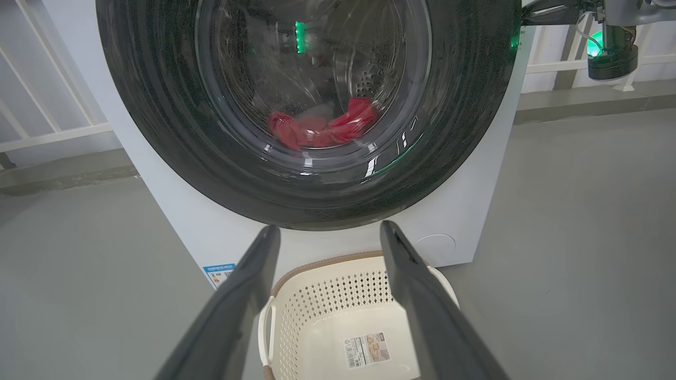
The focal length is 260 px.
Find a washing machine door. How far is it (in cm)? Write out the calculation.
Location: (174, 159)
Edges: (130, 115), (495, 115)
Apparent size = 495 - 130 = 365 px
Physical size ≈ 42.5 cm
Depth = focal length × physical size / apparent size = 260 × 42.5 / 365 = 30.3 cm
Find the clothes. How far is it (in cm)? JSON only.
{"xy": [322, 129], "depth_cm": 43.6}
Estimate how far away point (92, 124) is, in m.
0.96
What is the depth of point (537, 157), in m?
0.87
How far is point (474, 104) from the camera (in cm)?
31.4
